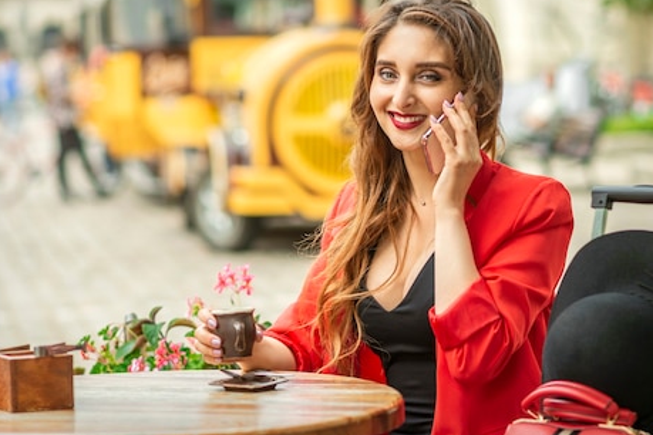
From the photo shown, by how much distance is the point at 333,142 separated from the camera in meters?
14.1

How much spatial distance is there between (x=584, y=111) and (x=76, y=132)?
6.11 metres

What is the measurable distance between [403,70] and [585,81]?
20078 mm

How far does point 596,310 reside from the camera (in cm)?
339

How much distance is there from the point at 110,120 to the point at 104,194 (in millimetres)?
2028

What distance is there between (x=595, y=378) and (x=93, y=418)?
0.97 m

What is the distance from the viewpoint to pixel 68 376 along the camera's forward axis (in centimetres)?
324

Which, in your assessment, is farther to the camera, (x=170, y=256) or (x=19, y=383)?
(x=170, y=256)

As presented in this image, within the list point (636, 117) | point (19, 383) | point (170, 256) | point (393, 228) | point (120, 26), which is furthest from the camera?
point (636, 117)

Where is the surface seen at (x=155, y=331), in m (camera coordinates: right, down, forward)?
(-0.48, 0.32, 4.78)

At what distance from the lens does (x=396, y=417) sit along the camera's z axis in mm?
3193

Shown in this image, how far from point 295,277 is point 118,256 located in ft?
8.48

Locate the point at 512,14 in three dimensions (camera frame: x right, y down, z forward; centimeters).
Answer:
(495, -538, 4538)

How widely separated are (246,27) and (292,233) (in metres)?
2.17

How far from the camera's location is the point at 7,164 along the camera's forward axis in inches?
832

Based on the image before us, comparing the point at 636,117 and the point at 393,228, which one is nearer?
the point at 393,228

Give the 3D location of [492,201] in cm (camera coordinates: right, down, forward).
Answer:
(36, -4, 369)

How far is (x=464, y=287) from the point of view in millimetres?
3479

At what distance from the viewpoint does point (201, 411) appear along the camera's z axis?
10.3ft

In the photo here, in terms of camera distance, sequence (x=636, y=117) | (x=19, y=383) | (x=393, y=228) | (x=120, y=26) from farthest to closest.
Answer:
(x=636, y=117) → (x=120, y=26) → (x=393, y=228) → (x=19, y=383)

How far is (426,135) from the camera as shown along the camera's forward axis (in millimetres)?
3728

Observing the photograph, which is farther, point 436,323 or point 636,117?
point 636,117

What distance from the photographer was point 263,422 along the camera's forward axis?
3.01m
